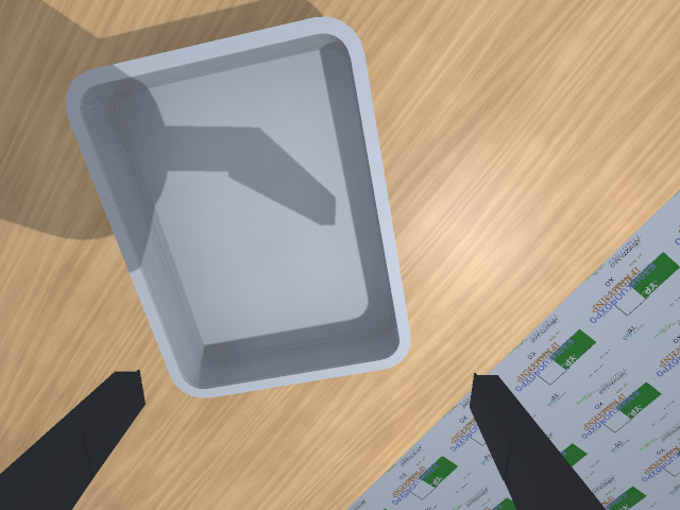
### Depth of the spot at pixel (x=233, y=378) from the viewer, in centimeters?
about 22.7 cm

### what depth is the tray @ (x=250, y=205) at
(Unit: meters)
about 0.225 m

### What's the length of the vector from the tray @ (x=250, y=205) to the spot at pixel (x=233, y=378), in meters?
about 0.100 m

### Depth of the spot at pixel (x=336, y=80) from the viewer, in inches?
about 8.0 in

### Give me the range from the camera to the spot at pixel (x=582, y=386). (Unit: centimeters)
about 112.9 cm

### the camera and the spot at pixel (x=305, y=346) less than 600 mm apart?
yes

